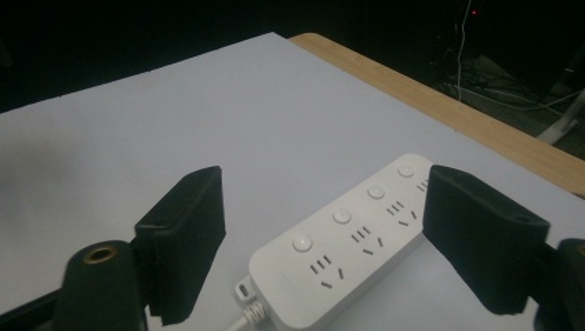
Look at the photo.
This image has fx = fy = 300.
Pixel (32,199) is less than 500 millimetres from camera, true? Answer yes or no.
Yes.
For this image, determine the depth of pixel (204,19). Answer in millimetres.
641
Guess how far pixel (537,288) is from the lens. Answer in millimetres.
66
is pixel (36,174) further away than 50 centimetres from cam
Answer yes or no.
No.
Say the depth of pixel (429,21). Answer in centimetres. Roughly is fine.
166
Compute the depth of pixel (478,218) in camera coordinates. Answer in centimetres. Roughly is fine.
8
